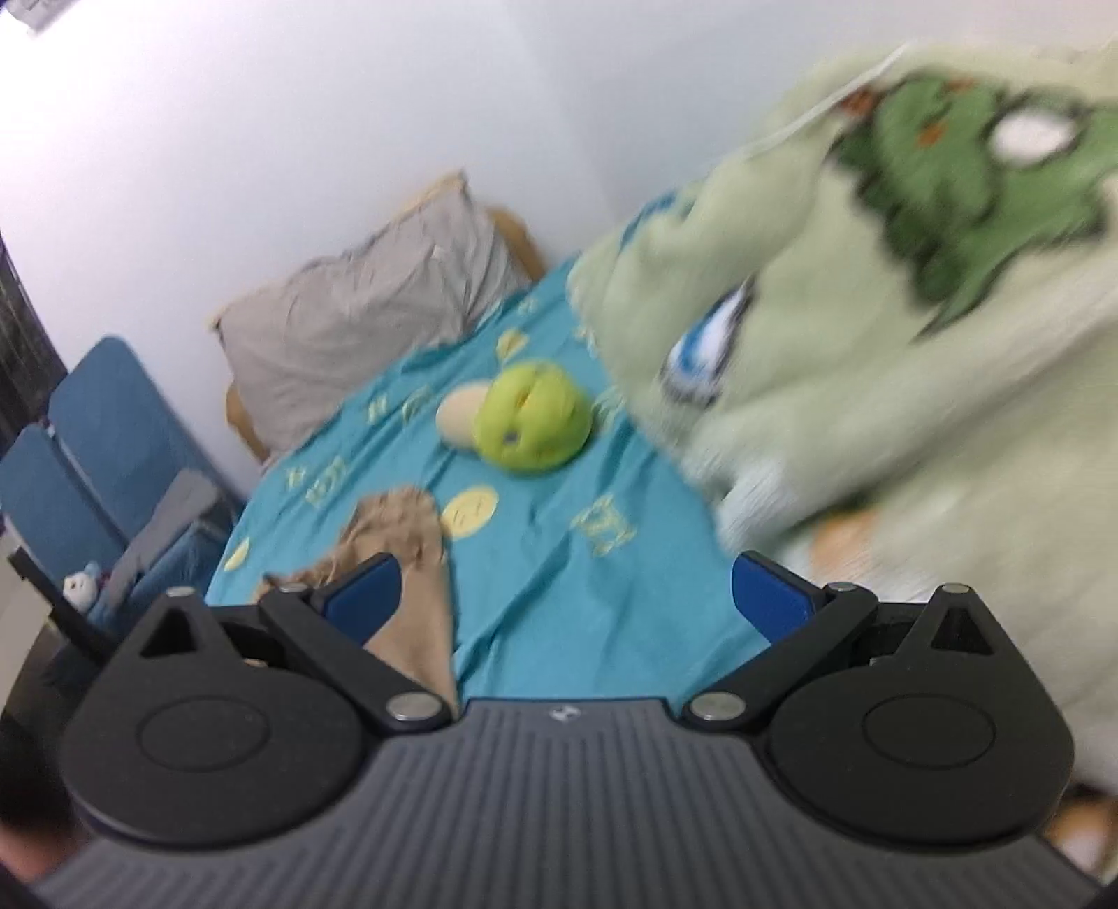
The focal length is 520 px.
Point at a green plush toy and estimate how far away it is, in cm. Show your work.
Position in the image: (525, 421)
Edge pixels: (498, 375), (537, 471)
Size in the image = √((537 − 498)² + (471 − 375)²) = 104 px
Real size ≈ 11.0 cm
Distance from the camera = focal length × real size ÷ size in the image = 520 × 11.0 ÷ 104 = 55.0 cm
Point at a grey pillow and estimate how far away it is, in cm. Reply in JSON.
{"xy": [305, 342], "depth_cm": 98.5}
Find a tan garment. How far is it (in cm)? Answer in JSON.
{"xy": [397, 522], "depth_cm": 49.5}
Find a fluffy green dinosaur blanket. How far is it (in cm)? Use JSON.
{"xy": [875, 314], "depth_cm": 19.2}
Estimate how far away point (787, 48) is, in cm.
50.3
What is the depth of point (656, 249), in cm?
32.1
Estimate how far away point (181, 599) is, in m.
0.068
